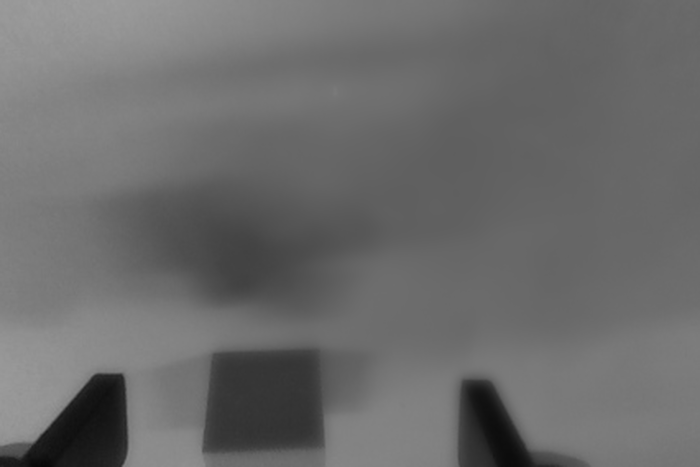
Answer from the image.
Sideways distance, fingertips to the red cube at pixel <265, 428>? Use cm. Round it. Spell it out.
left one centimetre
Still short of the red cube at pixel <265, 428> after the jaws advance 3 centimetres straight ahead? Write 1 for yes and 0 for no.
0
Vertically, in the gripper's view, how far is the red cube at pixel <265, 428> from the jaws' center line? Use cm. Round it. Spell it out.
down one centimetre
